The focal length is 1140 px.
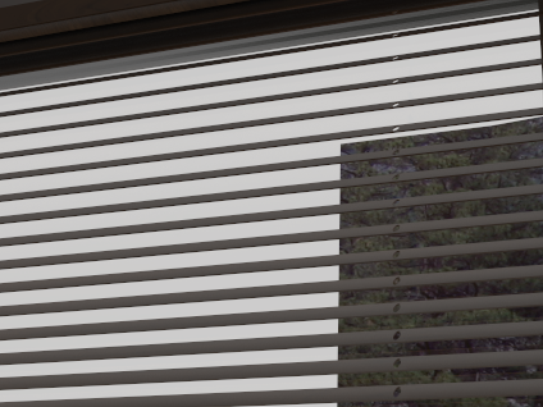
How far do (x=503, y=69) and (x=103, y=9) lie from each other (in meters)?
0.59

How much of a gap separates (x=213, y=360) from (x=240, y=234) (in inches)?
7.1

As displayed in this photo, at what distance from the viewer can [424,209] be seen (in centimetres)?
149

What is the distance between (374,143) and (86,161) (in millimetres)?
431

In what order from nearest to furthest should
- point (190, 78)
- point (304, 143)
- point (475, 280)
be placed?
point (475, 280)
point (304, 143)
point (190, 78)

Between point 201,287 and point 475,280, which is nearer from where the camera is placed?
point 475,280

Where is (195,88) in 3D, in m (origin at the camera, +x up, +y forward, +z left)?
(0.16, 1.58, 0.11)

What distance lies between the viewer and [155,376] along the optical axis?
4.69 ft

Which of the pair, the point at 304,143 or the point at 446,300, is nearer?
the point at 446,300

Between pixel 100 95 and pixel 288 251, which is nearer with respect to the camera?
pixel 288 251

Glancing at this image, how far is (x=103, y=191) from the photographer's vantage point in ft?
5.41

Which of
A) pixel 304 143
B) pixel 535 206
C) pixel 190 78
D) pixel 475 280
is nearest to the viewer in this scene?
pixel 475 280

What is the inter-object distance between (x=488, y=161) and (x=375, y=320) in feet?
0.83

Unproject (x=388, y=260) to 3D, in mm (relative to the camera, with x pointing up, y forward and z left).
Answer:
(-70, 1392, -142)

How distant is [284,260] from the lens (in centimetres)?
146

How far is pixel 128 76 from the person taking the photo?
163 centimetres

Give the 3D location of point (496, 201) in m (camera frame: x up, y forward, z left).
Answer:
(0.00, 1.46, -0.28)

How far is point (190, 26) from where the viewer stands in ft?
5.55

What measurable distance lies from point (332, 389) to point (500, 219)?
0.94 feet

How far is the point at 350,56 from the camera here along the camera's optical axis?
162 cm

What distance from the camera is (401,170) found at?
152 centimetres

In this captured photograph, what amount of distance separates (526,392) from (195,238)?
20.2 inches

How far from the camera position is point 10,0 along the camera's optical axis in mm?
1727
